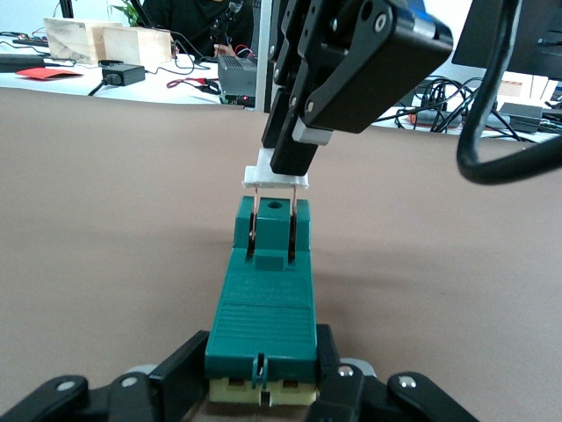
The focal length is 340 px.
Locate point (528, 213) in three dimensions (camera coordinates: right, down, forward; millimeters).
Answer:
(238, -2, 328)

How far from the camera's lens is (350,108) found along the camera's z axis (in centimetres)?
14.4

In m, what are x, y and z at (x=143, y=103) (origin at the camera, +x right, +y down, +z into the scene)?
(-0.230, -0.183, 0.555)

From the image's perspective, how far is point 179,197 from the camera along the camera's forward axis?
11.28 inches

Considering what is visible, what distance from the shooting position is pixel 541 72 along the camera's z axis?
755 millimetres

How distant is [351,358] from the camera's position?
0.160 meters

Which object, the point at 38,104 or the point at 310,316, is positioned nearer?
the point at 310,316

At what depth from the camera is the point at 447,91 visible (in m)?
0.716

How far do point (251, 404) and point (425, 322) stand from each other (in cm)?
10.6

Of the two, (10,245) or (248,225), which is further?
(10,245)

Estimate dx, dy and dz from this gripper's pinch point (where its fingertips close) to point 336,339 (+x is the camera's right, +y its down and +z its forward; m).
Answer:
(0.037, 0.001, 0.006)

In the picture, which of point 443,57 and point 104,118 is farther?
point 104,118

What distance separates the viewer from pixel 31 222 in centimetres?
23.2

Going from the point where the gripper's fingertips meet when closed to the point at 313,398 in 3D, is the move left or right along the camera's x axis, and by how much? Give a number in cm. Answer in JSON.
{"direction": "right", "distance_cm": 2.2}

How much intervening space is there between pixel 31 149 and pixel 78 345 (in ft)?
0.928

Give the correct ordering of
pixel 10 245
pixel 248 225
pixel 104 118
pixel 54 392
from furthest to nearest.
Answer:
pixel 104 118
pixel 10 245
pixel 248 225
pixel 54 392

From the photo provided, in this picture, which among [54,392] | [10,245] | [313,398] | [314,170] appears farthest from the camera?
[314,170]

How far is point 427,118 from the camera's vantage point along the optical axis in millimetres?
653

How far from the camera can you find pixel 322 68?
0.154 metres

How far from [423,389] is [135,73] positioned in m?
0.796

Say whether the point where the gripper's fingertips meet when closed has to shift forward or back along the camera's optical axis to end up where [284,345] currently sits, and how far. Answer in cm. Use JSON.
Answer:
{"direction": "back", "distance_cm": 3.7}

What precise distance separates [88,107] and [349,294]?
1.611ft

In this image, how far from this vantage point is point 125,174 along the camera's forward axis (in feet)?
1.030

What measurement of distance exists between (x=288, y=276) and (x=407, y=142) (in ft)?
1.355

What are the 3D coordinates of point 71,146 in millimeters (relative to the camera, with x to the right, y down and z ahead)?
(-228, -73, 362)

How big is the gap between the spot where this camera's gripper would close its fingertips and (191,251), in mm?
85

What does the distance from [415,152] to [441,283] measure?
0.965 feet
